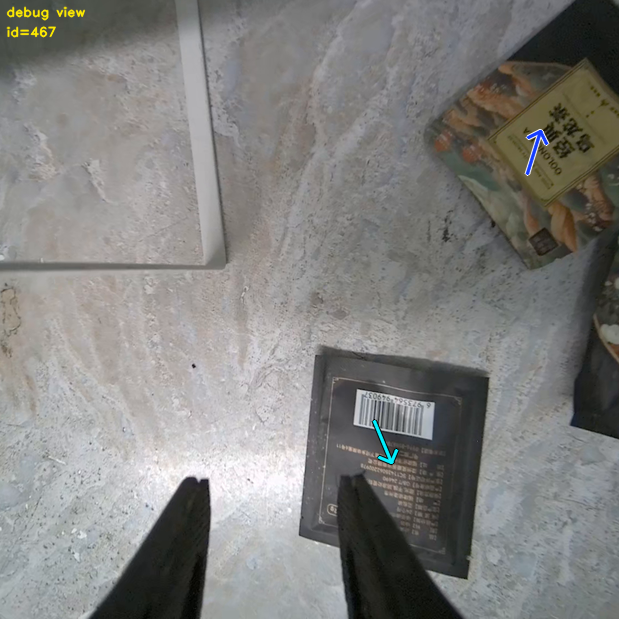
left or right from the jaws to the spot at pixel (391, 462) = right
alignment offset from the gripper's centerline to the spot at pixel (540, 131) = right: 5 in; up: 3 in
